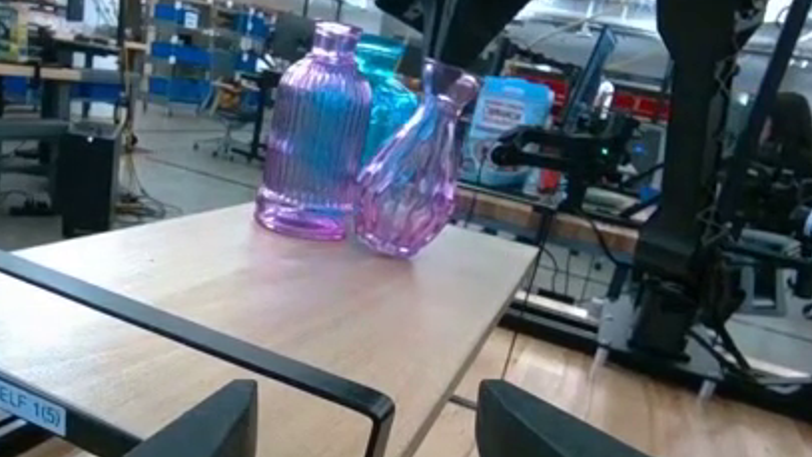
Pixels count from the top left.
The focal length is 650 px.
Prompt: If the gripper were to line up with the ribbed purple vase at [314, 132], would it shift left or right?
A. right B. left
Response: B. left

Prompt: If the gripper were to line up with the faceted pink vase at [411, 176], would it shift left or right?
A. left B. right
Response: B. right

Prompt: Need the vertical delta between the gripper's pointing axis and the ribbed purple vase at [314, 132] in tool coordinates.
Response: 1.7 cm up

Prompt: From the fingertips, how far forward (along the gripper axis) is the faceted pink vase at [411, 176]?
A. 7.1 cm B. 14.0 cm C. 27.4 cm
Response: C. 27.4 cm

